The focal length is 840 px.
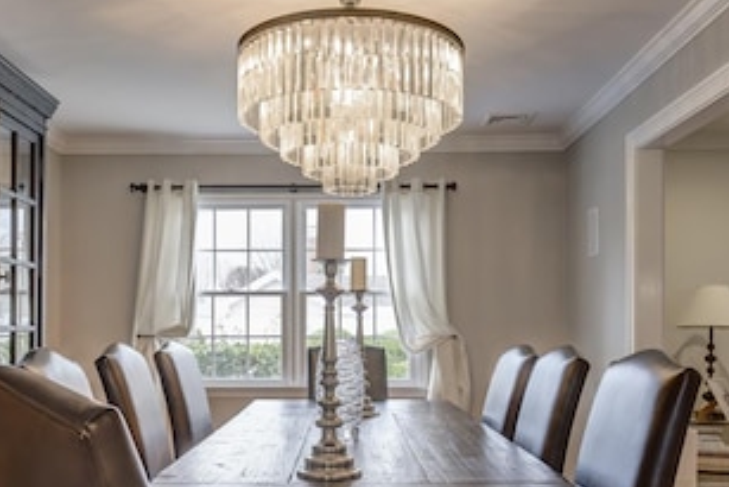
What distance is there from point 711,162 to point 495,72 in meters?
2.23

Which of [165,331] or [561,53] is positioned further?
[165,331]

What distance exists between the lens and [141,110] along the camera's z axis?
480cm

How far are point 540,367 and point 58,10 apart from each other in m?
2.25

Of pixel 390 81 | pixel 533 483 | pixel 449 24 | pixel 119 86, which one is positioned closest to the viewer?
pixel 533 483

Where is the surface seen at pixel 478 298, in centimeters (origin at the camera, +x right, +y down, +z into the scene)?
(73, 36, 546)

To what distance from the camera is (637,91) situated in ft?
13.6

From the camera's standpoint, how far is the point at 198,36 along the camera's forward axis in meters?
3.58

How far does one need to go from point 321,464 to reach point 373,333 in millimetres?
3563

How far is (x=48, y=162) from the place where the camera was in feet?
17.8

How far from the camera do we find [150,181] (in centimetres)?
551

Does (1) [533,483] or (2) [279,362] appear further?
(2) [279,362]

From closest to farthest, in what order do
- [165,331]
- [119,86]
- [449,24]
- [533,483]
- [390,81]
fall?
[533,483]
[390,81]
[449,24]
[119,86]
[165,331]

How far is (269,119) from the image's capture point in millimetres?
2699

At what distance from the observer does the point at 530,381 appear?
2.96 m

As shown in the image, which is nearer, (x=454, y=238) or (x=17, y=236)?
(x=17, y=236)

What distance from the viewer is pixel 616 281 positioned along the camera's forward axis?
14.4 ft

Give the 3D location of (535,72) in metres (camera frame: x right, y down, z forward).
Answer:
(0.81, -0.81, 4.16)

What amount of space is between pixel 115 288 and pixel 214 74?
6.54 feet

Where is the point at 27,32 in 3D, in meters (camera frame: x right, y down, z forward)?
(-1.39, -0.86, 3.51)

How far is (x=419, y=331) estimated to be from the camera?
5.28m

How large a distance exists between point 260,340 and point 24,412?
15.3 ft

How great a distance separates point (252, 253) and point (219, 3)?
8.34ft
